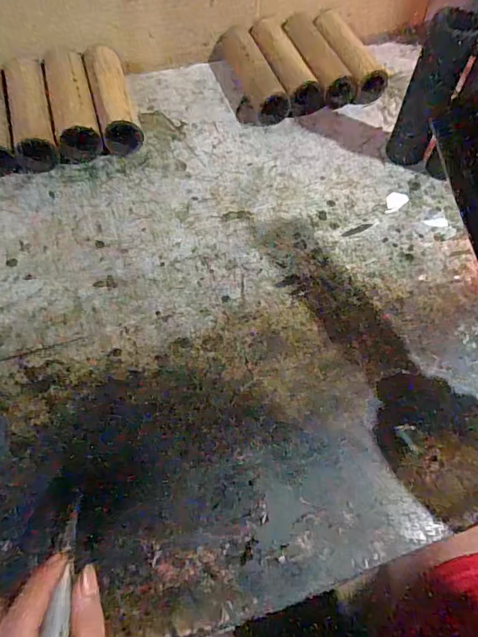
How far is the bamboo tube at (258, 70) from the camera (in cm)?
67.2
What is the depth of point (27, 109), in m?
0.567
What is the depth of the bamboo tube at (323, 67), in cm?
69.3
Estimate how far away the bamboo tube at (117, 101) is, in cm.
62.9
